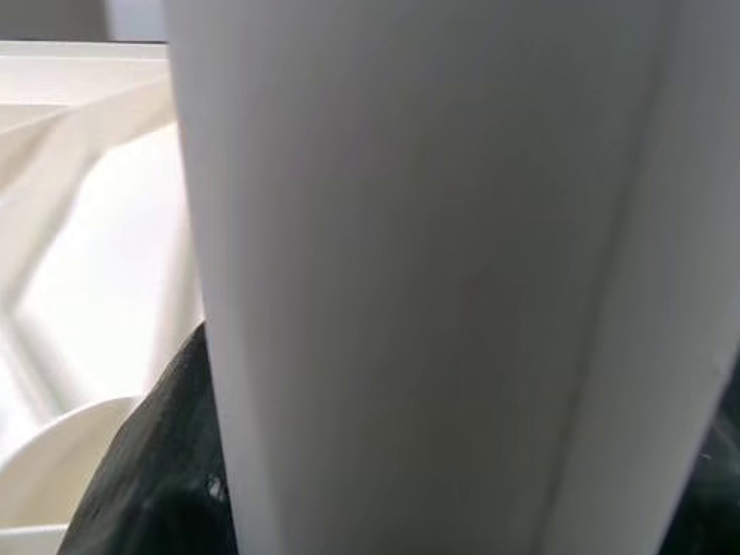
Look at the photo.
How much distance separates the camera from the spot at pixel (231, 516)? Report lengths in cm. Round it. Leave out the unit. 6
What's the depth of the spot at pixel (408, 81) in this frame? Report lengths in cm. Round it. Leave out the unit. 5
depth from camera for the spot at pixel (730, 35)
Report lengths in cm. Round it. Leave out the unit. 5
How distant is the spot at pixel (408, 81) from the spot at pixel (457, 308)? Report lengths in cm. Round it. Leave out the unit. 2
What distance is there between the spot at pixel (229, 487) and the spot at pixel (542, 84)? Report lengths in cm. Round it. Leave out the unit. 5
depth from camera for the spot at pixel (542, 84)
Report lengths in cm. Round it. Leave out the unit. 5
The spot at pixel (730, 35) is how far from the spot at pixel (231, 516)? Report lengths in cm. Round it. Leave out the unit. 6
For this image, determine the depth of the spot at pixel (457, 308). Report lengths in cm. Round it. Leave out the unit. 5
